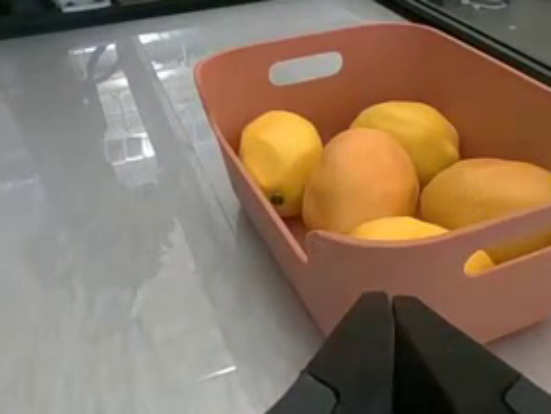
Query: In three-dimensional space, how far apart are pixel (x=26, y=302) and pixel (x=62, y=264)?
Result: 0.031 m
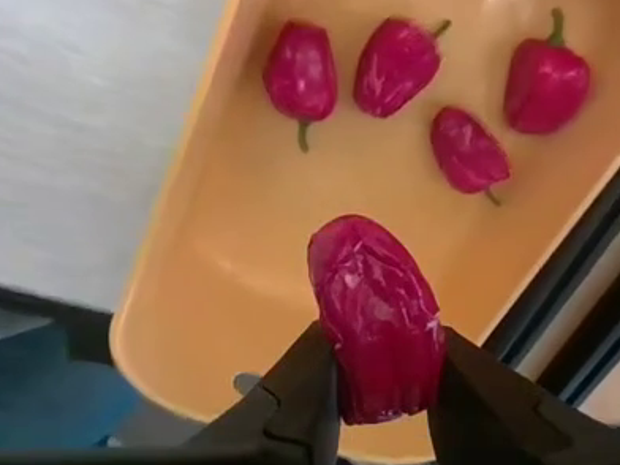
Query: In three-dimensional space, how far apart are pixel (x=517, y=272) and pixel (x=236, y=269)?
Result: 0.123 m
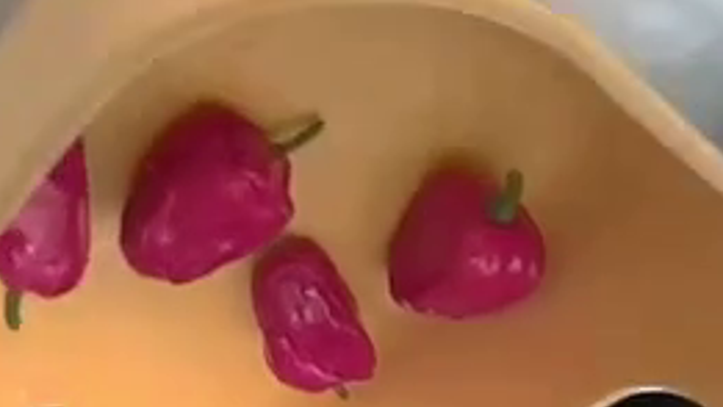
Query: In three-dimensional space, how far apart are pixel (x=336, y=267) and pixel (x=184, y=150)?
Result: 0.055 m
